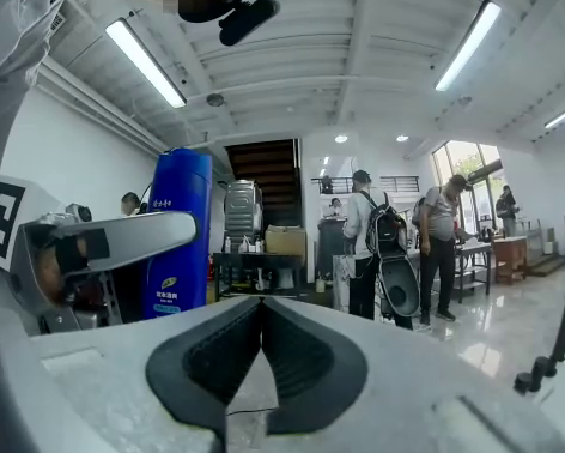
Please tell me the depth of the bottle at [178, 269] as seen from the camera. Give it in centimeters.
12.3 cm

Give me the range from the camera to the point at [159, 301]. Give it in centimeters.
11.5 cm

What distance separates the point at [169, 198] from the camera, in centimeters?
12.5 cm

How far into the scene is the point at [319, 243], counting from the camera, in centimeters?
272.4 cm

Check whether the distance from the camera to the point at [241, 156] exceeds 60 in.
yes

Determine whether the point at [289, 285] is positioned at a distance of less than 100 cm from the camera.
no

